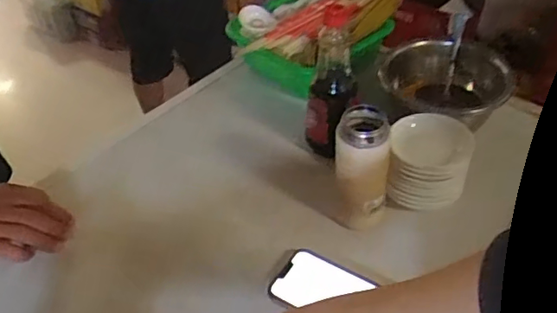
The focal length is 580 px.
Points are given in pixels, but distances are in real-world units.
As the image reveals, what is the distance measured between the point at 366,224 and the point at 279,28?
1.150 feet

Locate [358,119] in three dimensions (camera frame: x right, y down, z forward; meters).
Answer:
(0.087, -0.040, 0.628)

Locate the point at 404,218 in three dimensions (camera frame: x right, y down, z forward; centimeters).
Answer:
(14.9, 7.3, 68.0)

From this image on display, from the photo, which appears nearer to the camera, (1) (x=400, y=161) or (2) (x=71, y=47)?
(1) (x=400, y=161)

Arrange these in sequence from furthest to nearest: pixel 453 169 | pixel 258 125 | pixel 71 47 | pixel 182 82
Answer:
pixel 71 47 → pixel 182 82 → pixel 258 125 → pixel 453 169

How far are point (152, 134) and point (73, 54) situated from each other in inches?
75.87

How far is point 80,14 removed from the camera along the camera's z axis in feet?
8.101

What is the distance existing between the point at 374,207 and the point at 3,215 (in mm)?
427

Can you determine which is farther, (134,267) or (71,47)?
(71,47)

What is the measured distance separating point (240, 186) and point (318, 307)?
36.2 cm

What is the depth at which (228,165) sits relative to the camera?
78.3cm

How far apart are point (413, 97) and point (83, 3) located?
1980 mm

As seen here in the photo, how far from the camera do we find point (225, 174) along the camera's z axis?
77.4 centimetres

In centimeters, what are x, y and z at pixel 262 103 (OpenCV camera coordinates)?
(-2.3, -7.8, 84.2)

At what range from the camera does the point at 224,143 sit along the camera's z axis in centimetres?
80.6

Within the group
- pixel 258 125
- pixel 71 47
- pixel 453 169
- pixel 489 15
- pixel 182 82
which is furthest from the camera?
pixel 71 47

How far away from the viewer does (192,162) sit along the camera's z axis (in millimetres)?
790

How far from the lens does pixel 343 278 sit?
2.038ft

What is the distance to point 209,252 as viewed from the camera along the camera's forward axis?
682 mm

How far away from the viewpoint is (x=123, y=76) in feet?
7.608

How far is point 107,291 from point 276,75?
1.287ft

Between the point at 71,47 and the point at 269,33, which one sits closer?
the point at 269,33

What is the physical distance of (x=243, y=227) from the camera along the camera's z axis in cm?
71.2
